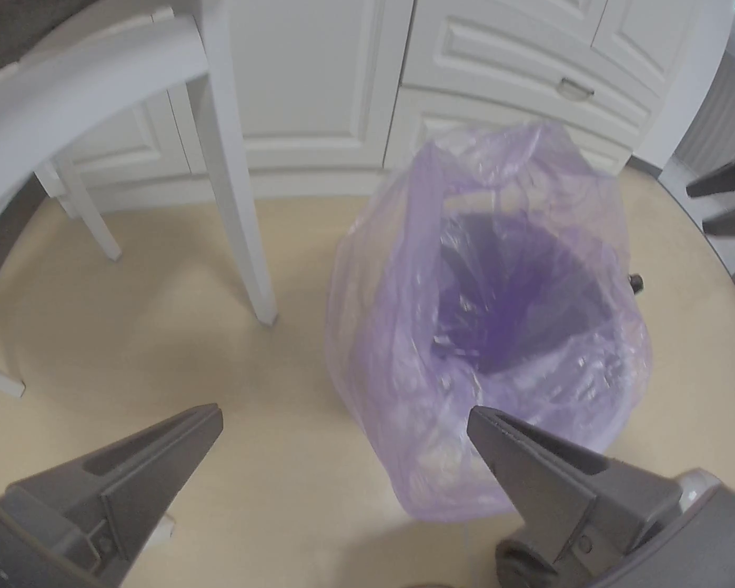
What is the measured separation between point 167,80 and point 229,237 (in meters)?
0.17

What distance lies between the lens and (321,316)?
0.43 m

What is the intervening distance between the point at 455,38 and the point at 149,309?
69.1 centimetres

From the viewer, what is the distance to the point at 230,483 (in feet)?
0.90

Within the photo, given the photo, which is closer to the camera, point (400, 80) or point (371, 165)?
point (400, 80)

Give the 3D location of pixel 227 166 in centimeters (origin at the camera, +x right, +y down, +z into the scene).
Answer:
(-10.7, -9.8, 17.9)

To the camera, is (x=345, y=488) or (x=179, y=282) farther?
(x=179, y=282)

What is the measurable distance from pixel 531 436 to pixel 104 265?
2.185 ft

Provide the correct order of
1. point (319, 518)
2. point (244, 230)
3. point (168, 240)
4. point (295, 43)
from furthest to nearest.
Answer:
point (168, 240) → point (295, 43) → point (319, 518) → point (244, 230)

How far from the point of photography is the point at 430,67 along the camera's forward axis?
1.234 feet

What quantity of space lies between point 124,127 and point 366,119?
0.46 metres

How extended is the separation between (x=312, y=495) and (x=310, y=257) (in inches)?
14.92

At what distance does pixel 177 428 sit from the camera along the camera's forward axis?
0.07m

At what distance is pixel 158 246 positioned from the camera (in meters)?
0.45

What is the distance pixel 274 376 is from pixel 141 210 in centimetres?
51.5

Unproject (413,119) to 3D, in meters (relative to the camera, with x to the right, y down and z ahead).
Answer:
(0.094, -0.332, 0.463)

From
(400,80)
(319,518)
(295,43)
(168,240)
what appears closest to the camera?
(319,518)

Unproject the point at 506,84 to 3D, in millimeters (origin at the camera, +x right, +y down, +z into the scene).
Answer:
(278, -395, 411)

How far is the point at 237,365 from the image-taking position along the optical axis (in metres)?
0.36

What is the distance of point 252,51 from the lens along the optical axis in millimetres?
302

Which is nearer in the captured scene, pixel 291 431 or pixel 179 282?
pixel 291 431

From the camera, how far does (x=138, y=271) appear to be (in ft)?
1.34

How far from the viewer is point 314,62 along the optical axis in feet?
1.12
